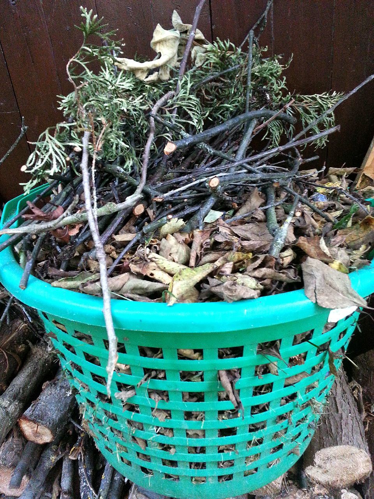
<question>how far the point at (266, 72) from the firewood log located at (338, 422)</question>
<answer>As the crow flies, the point at (266, 72) to the firewood log located at (338, 422) is 60.2 cm.</answer>
<question>how far the yellow dried leaf located at (162, 63) from the cut log end located at (35, 431)</question>
<answer>As the crow flies, the yellow dried leaf located at (162, 63) to the cut log end located at (35, 431) is 64.4 cm.</answer>
<question>how far the point at (13, 349) from the dead leaf inside basket located at (329, 286)</question>
<answer>As the crow flies, the point at (13, 349) to the dead leaf inside basket located at (329, 286) is 66.6 cm.</answer>
<question>how far the point at (67, 306) from the point at (370, 54)</question>
<answer>As the crow flies, the point at (67, 306) to the point at (370, 54) is 73.2 cm.</answer>
